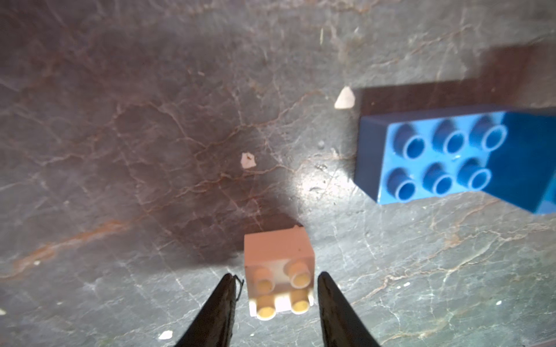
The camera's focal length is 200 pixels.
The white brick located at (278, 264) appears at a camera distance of 3 inches.
